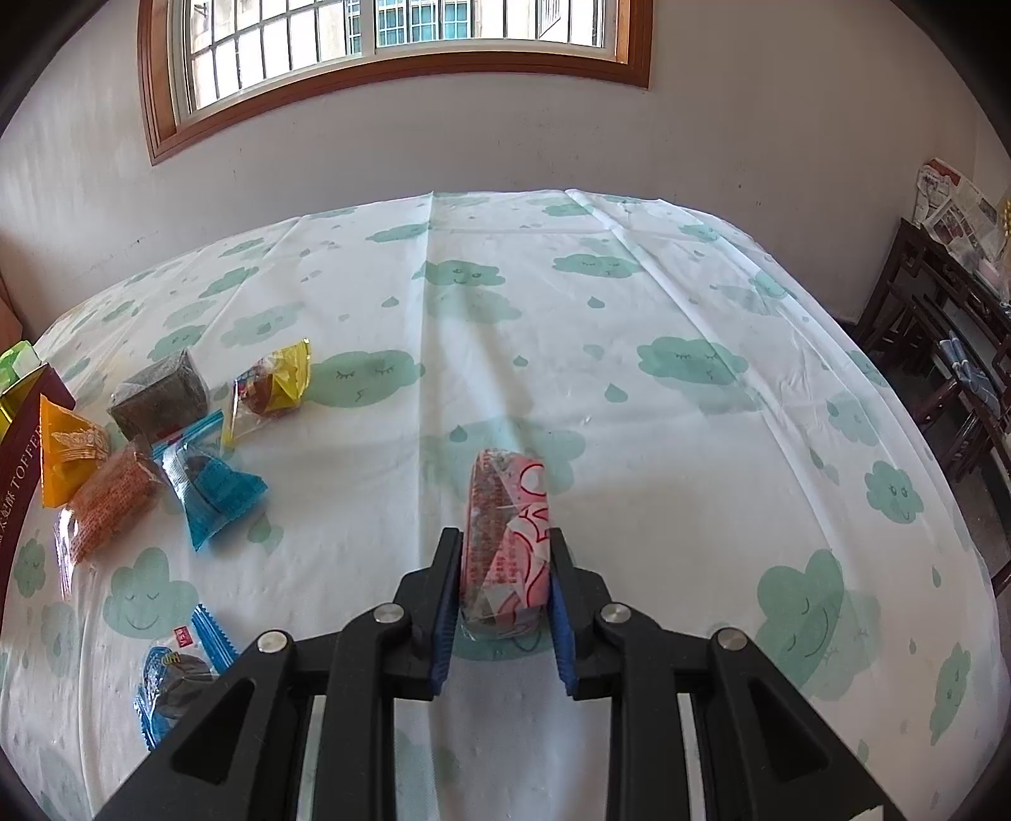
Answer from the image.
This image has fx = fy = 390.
Would you mind estimating how wide the pink snack bar is? Roughly is fine. Spell it out.
=> Twenty-two millimetres
From this vantage point, how far off is the pink snack bar? Roughly is fine. Spell it out.
=> Ninety-nine millimetres
